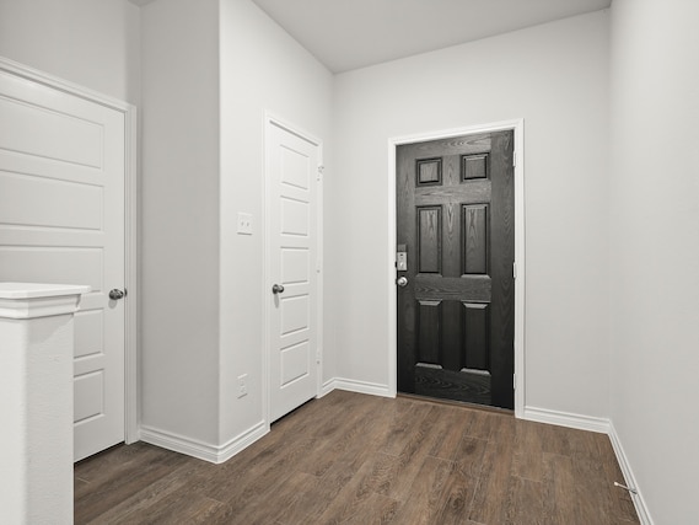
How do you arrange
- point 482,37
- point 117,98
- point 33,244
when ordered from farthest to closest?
point 482,37 → point 117,98 → point 33,244

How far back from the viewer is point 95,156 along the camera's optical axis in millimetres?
2309

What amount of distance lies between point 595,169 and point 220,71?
245 centimetres

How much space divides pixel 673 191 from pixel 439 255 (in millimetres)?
1754

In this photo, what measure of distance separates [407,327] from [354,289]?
1.86 feet

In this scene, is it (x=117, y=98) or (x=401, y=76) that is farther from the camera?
(x=401, y=76)

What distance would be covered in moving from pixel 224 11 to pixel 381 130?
1.44m

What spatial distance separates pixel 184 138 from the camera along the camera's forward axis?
236 centimetres

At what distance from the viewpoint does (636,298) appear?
181 centimetres

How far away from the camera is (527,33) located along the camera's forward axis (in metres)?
2.70

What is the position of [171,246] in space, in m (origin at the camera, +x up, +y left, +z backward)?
(0.10, 1.10, -2.41)

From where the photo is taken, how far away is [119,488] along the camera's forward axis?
1.96 metres

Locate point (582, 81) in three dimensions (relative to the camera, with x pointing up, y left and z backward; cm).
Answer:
(123, -159, -254)

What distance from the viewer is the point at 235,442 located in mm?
2301

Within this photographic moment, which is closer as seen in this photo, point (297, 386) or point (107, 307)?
point (107, 307)

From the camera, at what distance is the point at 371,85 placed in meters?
3.29

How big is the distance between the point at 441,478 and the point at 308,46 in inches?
122

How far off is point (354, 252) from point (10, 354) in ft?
8.23

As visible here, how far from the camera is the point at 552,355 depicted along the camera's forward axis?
2627 mm

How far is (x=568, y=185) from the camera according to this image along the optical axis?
8.47 ft

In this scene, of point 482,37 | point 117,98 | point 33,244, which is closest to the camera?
point 33,244

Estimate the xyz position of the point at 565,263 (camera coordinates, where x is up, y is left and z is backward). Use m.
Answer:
(-0.01, -1.50, -2.59)

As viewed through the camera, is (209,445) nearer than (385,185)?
Yes
